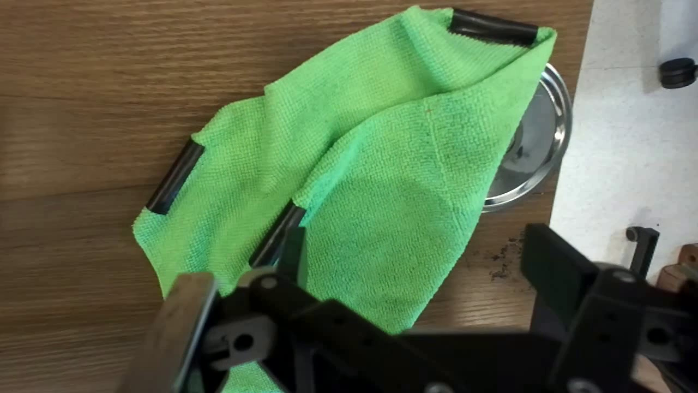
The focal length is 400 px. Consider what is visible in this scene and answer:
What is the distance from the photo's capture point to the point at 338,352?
0.081 m

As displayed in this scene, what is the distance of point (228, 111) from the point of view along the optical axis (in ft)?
0.721

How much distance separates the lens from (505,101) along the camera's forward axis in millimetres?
202

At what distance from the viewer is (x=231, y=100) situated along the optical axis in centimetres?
22.7

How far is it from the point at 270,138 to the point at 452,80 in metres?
0.101

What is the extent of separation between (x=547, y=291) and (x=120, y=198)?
0.232 metres

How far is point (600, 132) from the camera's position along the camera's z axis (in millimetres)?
1031

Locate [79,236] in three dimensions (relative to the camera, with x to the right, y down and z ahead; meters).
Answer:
(-0.166, 0.023, 0.245)

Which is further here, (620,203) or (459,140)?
(620,203)

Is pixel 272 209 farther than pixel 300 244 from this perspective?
Yes

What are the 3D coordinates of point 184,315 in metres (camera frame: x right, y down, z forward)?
(-0.041, 0.029, 0.098)

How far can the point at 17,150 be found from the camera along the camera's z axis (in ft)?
0.736

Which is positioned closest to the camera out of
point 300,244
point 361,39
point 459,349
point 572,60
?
point 459,349

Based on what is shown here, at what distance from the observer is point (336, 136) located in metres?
0.225

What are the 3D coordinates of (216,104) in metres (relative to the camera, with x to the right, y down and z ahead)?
(-0.077, -0.053, 0.227)

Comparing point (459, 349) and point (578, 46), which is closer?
point (459, 349)

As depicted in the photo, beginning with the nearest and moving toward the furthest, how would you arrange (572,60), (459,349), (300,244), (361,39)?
(459,349) < (300,244) < (361,39) < (572,60)

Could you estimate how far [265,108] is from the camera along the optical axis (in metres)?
0.215

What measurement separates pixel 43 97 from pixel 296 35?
141 millimetres

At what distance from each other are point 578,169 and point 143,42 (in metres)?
1.108

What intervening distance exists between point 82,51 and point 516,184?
0.254 m

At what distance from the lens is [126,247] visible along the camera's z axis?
0.819 ft

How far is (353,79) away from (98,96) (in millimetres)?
140
